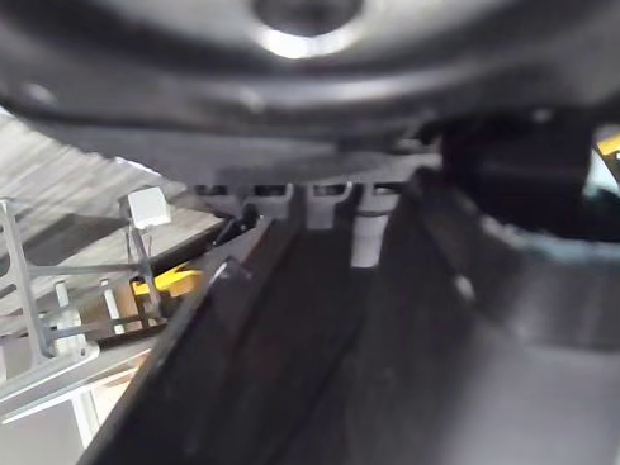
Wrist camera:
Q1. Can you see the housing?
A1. Yes

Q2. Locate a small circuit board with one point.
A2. Small circuit board not found

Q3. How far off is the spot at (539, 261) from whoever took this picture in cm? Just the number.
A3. 4.1

